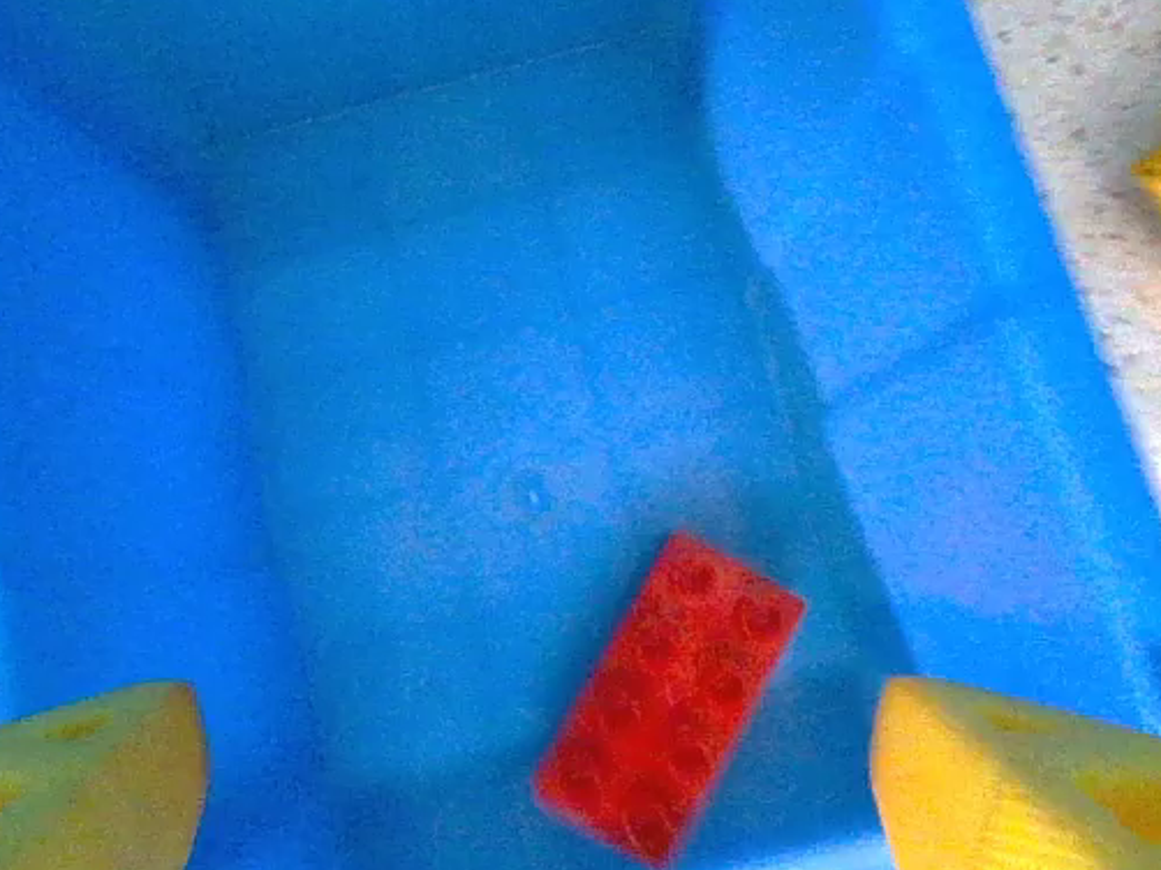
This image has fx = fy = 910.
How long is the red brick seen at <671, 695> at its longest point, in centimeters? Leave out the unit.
6.3

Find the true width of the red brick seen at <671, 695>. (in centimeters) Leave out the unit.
3.2

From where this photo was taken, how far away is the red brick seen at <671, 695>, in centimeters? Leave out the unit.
18.8

